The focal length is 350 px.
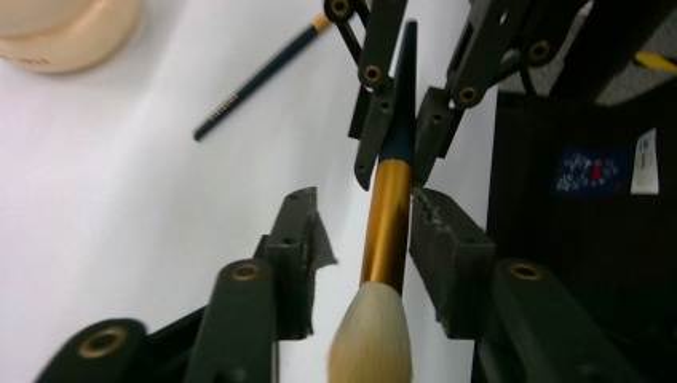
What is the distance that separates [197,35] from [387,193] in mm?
201

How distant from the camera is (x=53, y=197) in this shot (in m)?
0.20

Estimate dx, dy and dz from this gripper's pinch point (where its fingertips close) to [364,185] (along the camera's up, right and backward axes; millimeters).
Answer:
(10, 1, -30)

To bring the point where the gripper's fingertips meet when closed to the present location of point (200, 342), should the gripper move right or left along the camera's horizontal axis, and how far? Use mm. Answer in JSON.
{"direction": "left", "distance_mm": 31}

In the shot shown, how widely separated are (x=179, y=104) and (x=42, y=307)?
0.448ft

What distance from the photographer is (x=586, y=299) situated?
201 mm

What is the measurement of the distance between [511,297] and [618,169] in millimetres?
218

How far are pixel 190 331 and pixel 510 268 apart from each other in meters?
0.07

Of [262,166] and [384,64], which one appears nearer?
[384,64]

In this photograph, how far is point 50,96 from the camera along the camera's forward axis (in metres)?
0.23

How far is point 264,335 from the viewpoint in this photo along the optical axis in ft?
0.18

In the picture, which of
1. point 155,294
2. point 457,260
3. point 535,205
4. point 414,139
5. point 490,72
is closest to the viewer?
point 457,260

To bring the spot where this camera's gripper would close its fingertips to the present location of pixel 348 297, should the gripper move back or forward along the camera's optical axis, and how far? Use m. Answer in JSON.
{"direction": "forward", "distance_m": 0.068}

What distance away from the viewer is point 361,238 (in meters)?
0.19

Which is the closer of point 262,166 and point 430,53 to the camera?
point 262,166

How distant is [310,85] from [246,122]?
0.05m

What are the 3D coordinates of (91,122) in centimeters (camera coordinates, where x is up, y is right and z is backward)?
(4.5, -15.8, -22.1)

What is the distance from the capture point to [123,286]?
0.611ft

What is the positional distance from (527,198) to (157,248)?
24.0 centimetres

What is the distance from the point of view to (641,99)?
0.766 ft

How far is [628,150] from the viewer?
22.1 cm

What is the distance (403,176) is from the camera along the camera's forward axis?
12.4cm

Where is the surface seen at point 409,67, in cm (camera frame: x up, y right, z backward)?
(5.0, 2.9, -14.0)

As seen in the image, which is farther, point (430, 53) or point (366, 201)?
point (430, 53)

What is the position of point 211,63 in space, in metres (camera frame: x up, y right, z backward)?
(0.087, -0.086, -0.234)

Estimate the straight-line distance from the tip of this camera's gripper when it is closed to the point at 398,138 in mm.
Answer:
34

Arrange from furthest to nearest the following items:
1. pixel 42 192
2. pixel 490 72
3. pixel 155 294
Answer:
1. pixel 42 192
2. pixel 155 294
3. pixel 490 72
